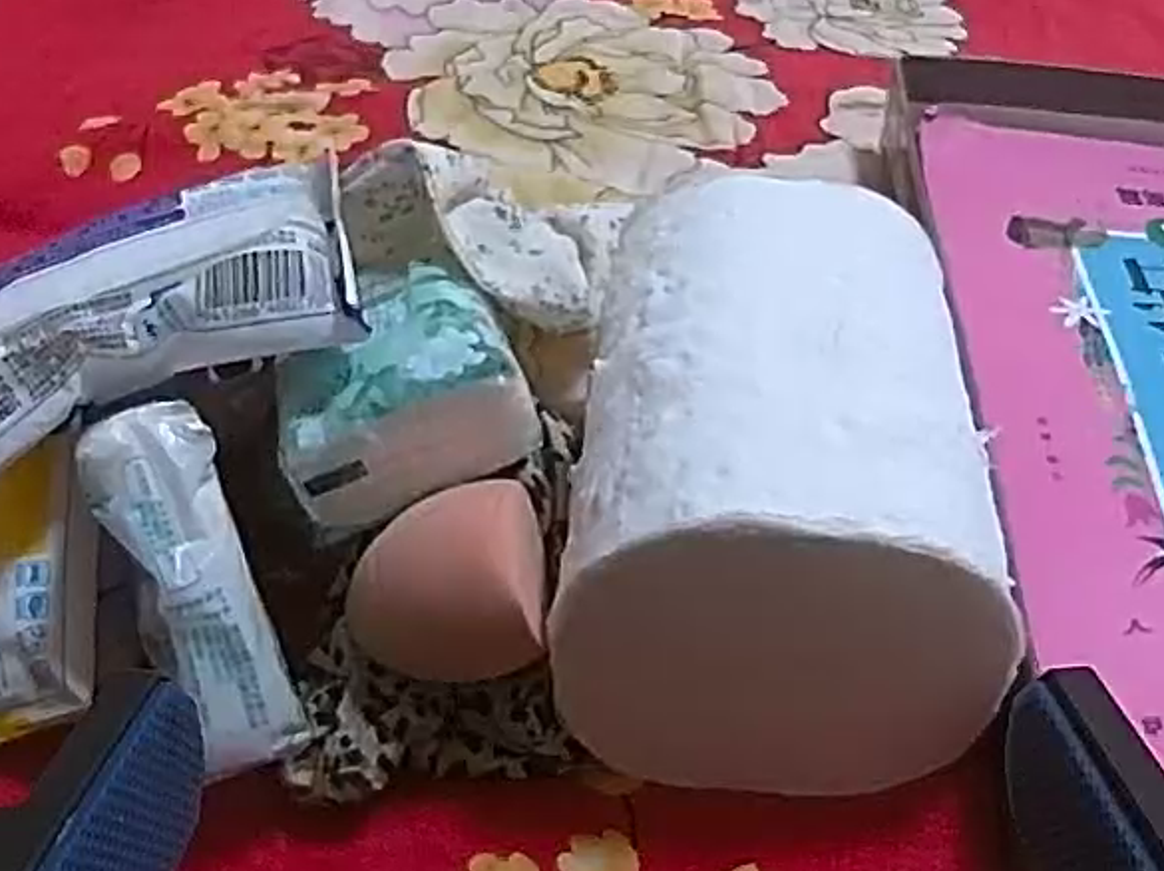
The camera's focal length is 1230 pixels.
Question: Before I do anything, I need to know how wide the white paper roll at 784,587 is.
[A] 4 cm
[B] 8 cm
[C] 2 cm
[D] 1 cm
Answer: [B]

Question: distance camera the white paper roll at 784,587
[A] 5 cm
[B] 10 cm
[C] 22 cm
[D] 46 cm
Answer: [C]

